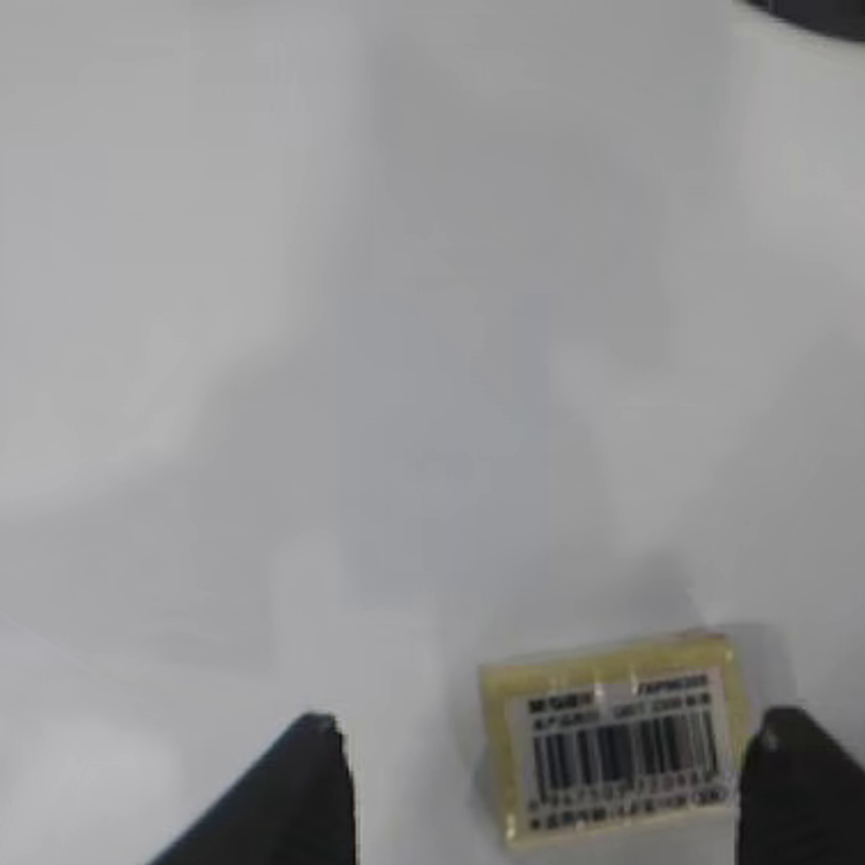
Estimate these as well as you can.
what's the side-to-side gap from the fingers to the eraser @ x=618, y=735
right: 1.0 centimeters

What is the depth gap between the gripper fingertips and the eraser @ x=618, y=735, along the approach direction only?
around 1.7 centimeters

